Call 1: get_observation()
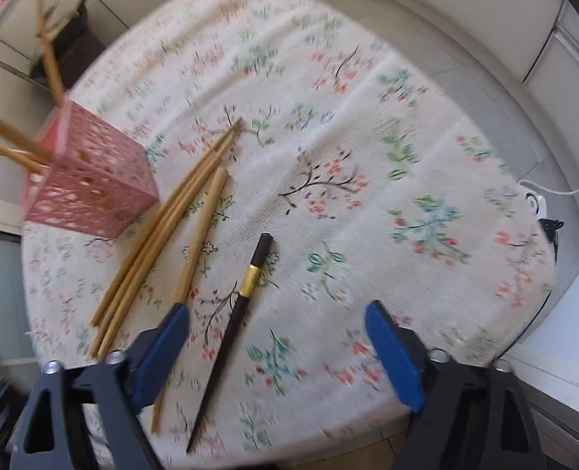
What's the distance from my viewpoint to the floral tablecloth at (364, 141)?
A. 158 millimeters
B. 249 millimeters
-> A.
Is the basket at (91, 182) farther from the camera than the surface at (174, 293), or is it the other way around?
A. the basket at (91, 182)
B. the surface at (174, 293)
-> B.
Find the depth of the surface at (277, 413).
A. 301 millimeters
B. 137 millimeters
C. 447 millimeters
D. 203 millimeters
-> B.
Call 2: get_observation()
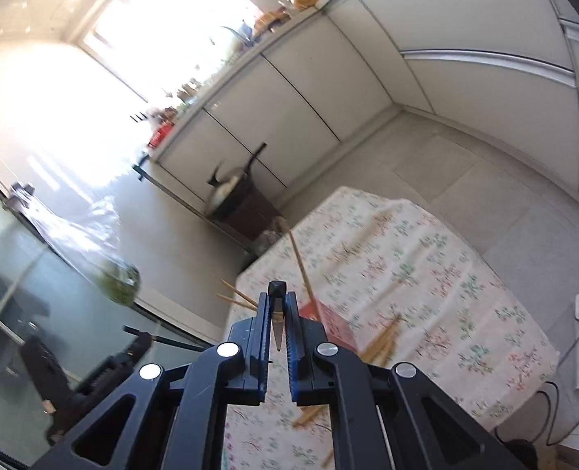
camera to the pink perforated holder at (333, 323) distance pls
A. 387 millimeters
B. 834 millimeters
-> A.
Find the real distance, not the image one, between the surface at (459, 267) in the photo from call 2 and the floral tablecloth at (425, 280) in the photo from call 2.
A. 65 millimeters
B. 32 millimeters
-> A.
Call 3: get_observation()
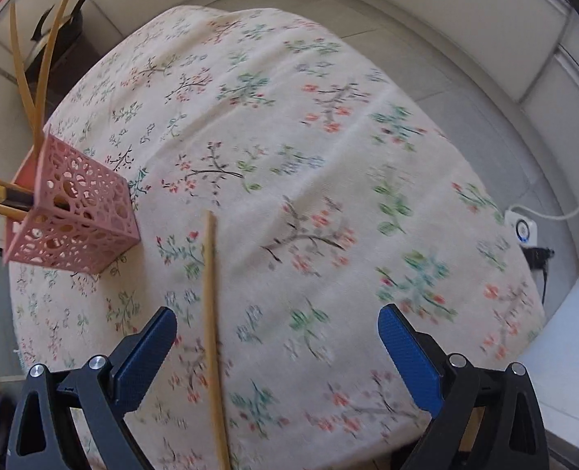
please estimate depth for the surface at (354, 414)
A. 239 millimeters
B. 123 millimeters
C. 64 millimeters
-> B.
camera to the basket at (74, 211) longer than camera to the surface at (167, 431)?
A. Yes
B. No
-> B.
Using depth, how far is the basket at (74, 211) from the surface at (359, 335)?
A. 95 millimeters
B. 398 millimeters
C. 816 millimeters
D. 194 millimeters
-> D.
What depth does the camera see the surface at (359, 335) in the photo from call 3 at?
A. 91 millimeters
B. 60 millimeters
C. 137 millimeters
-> C.
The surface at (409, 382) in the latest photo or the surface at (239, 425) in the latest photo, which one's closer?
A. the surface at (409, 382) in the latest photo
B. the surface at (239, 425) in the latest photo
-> A.
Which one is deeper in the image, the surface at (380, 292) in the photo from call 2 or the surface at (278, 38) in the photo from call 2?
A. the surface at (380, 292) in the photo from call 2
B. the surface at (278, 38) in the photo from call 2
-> B.
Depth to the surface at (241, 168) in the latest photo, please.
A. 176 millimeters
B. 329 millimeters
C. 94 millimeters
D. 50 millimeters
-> A.
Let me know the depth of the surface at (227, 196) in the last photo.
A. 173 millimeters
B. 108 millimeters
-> A.
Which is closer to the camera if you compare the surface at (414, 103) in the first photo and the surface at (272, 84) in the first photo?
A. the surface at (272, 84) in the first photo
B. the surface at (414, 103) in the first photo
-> B.
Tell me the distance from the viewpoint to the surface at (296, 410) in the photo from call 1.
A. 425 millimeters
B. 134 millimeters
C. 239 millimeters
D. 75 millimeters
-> B.
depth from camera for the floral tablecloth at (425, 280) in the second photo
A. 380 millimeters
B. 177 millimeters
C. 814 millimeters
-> A.
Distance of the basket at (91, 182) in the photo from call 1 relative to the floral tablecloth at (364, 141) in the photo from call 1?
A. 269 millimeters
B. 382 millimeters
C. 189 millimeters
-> C.
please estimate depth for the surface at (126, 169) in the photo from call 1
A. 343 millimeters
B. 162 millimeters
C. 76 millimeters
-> B.
